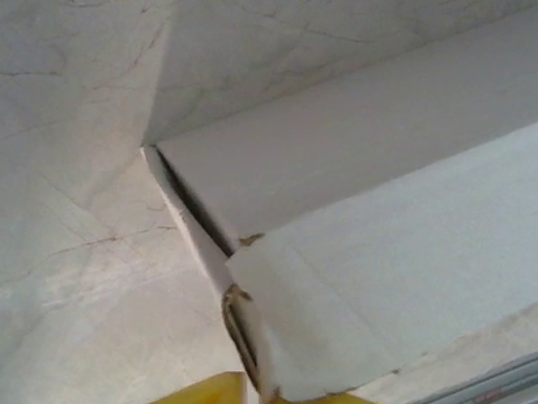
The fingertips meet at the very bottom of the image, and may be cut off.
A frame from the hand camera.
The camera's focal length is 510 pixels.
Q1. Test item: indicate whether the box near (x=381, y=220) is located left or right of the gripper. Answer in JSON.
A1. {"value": "right"}

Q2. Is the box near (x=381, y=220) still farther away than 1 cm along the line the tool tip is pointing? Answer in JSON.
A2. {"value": true}

